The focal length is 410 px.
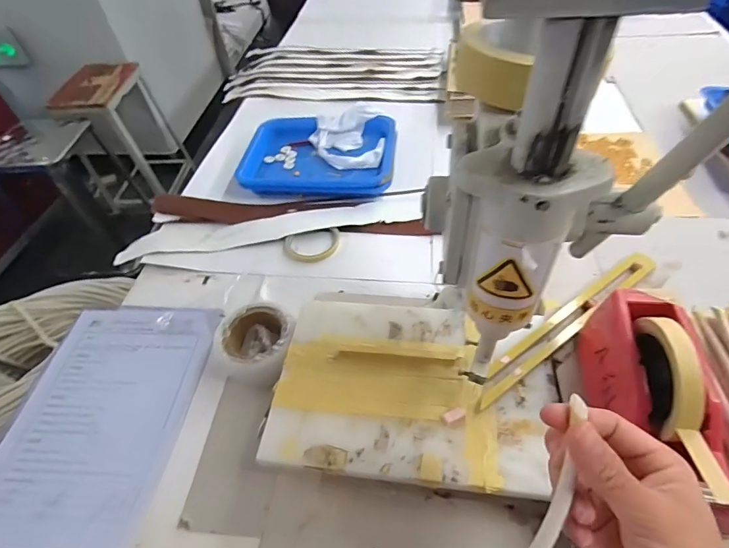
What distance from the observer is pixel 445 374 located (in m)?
0.45

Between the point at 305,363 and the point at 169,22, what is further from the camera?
the point at 169,22

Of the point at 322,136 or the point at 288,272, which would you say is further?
the point at 322,136

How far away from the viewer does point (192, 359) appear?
0.55 m

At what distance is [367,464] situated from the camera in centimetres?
39.4

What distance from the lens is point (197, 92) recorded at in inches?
76.01

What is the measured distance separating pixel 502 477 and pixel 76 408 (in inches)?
19.81

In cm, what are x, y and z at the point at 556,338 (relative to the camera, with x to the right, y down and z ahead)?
(21.9, 7.4, 46.4)

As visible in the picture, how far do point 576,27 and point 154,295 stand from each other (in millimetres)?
616

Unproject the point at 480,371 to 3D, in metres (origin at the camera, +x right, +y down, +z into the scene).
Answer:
(0.112, 0.094, 0.394)

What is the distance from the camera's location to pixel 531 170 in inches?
9.01

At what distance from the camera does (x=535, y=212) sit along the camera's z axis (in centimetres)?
23.1

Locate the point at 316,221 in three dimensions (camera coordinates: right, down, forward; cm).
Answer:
(-8.0, -8.8, 69.2)

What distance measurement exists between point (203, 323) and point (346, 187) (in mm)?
329

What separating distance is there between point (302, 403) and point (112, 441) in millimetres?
234

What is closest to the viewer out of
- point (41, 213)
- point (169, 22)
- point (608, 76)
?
point (608, 76)

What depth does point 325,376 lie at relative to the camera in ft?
1.51

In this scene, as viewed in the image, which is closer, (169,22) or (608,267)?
(608,267)

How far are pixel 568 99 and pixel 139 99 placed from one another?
5.992 feet

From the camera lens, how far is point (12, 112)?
151.5 cm

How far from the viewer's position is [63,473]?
0.46 m

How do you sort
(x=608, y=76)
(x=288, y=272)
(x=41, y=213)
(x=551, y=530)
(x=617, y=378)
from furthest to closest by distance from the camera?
(x=41, y=213)
(x=608, y=76)
(x=288, y=272)
(x=617, y=378)
(x=551, y=530)

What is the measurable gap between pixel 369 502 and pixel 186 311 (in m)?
0.36
